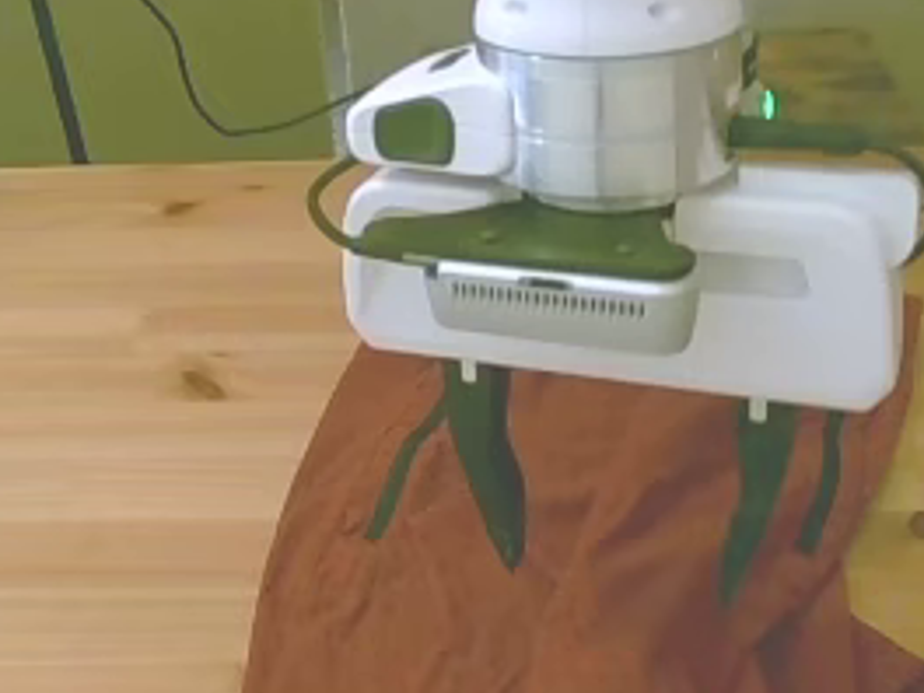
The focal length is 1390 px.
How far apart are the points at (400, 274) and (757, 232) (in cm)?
13.1
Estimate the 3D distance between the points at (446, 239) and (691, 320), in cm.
9.1
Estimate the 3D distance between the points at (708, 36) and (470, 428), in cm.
18.1
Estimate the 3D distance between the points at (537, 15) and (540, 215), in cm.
7.2
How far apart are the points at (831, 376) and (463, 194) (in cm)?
13.6
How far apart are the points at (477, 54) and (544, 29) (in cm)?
3.5
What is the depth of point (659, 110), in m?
0.426
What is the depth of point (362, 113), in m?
0.467
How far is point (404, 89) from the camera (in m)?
0.467
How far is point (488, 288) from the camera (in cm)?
49.2
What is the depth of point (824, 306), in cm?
45.0
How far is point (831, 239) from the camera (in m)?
0.440
